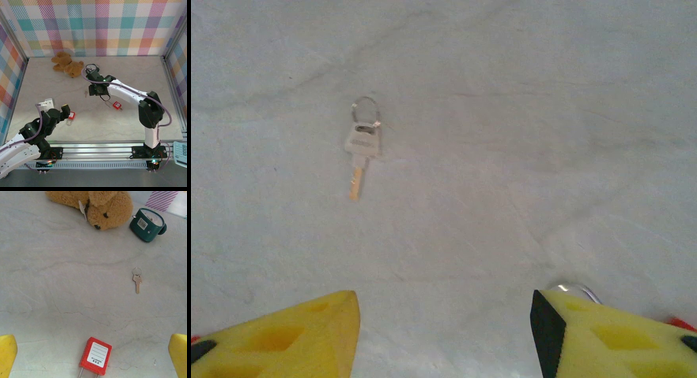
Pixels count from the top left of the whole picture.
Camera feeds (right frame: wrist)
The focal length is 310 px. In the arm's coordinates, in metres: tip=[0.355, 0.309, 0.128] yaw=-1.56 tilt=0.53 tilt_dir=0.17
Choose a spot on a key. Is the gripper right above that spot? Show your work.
Key: pixel (361, 147)
Where the gripper would land: (460, 253)
Gap right in the picture ≈ -0.065 m
Gap up in the picture ≈ 0.072 m
Picture right, in the arm's axes = (cos(yaw), sin(yaw)) = (cos(-1.56), sin(-1.56)) = (0.011, -1.000)
Picture up, in the arm's axes = (-sin(yaw), cos(yaw)) = (1.000, 0.011)
Move = gap right × picture right + gap up × picture up = -0.065 × (0.011, -1.000) + 0.072 × (1.000, 0.011) = (0.071, 0.066) m
New position = tip + move = (0.355, 0.309) + (0.071, 0.066) = (0.426, 0.375) m
Distance to move = √(0.071² + 0.066²) = 0.097 m
Lined up (within 0.02 m)? 0.097 ≥ 0.02, so no
